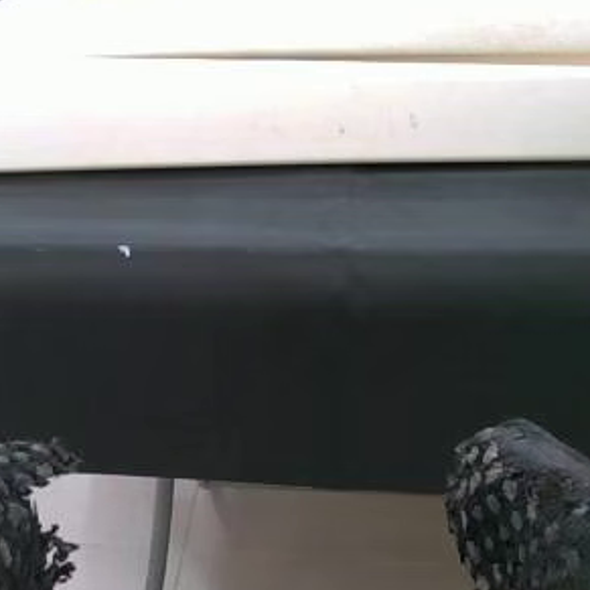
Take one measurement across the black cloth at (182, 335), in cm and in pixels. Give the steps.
Real size ≈ 13.2 cm
Opposite edges: (181, 474), (184, 170)
Size in the image = √((184 - 181)² + (474 - 170)²) = 304 px
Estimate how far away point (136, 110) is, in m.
0.36
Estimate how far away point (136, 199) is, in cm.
34.2
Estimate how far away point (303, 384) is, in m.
0.32
